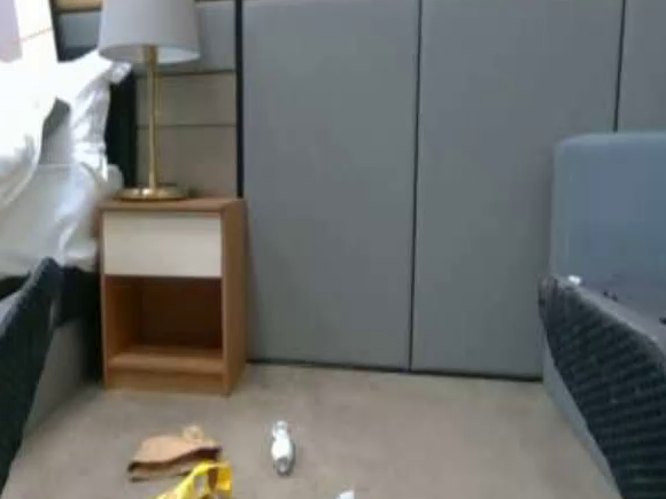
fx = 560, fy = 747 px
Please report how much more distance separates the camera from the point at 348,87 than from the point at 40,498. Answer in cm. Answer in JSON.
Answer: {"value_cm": 73}
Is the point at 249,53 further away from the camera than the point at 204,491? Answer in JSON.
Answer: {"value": true}
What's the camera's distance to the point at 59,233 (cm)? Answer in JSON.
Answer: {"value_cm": 136}
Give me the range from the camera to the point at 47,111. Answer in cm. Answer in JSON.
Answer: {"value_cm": 138}
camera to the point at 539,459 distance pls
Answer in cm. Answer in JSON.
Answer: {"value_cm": 133}
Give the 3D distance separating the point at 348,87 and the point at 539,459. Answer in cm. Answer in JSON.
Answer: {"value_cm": 96}
